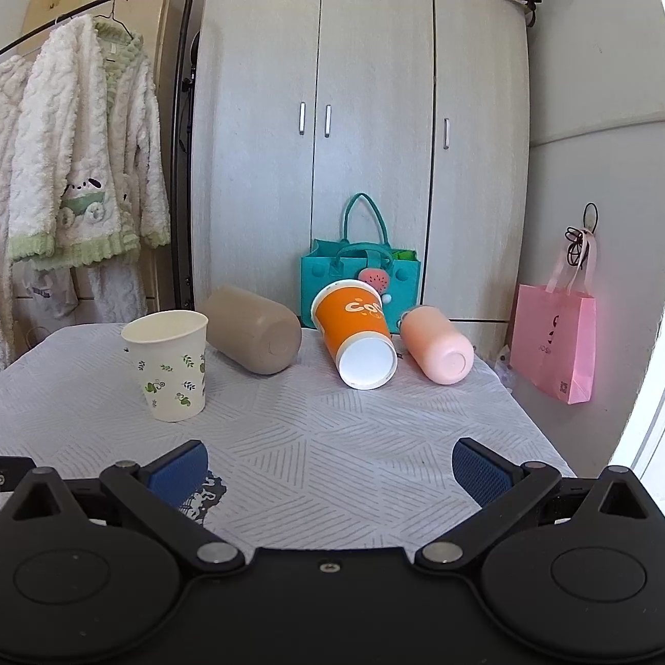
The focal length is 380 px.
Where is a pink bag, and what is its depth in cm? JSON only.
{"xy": [555, 322], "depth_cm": 84.8}
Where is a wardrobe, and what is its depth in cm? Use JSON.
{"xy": [319, 102], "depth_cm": 88.9}
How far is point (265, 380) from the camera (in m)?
0.380
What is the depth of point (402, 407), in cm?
35.0
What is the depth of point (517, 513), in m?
0.063
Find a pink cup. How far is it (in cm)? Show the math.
Pixel: (444, 354)
Opposite edges: (414, 359), (456, 330)
Size in pixels = √((456 − 414)² + (359 − 330)²) = 51 px
Physical size ≈ 5.4 cm
Distance from the camera = focal length × physical size / size in pixels = 380 × 5.4 / 51 = 40.2 cm
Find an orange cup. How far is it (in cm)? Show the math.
Pixel: (348, 310)
Opposite edges: (328, 348), (384, 320)
Size in pixels = √((384 − 328)² + (348 − 320)²) = 63 px
Physical size ≈ 6.4 cm
Distance from the camera = focal length × physical size / size in pixels = 380 × 6.4 / 63 = 38.6 cm
